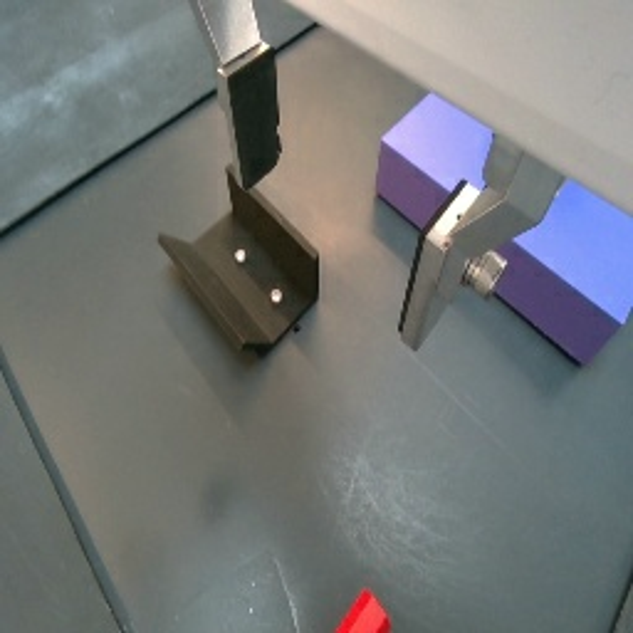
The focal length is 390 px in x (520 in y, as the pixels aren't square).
**what is distance of the fixture to the camera
Measure in inches. It may not be in the frame, in which case answer "absent".**
14.2 inches

**Please tell me the depth of the point at (357, 592) as seen from the camera. Measure in inches.**
10.1 inches

**Looking at this photo, what's the depth of the point at (275, 424) (inches)?**
12.1 inches

